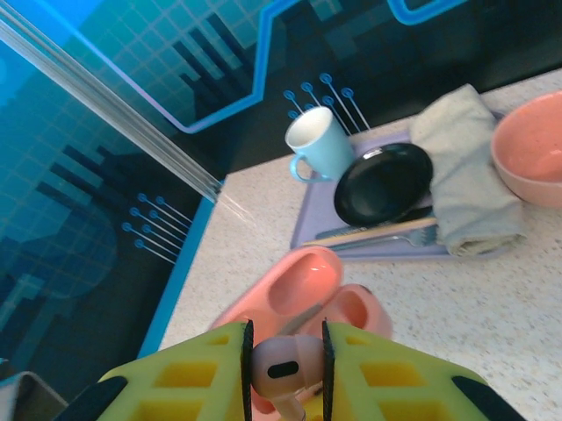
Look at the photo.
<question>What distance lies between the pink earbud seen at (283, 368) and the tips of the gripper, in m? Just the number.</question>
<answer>0.012</answer>
